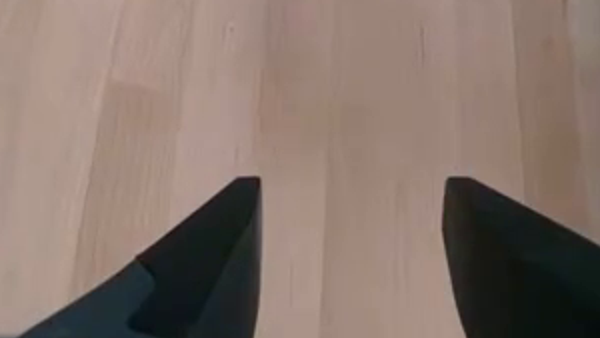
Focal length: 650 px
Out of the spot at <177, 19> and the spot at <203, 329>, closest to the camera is the spot at <203, 329>.
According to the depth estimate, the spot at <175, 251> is 8.0cm from the camera.
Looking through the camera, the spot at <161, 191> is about 38.1cm away.
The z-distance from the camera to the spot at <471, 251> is 9.6cm.
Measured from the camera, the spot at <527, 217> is 9.3cm away.
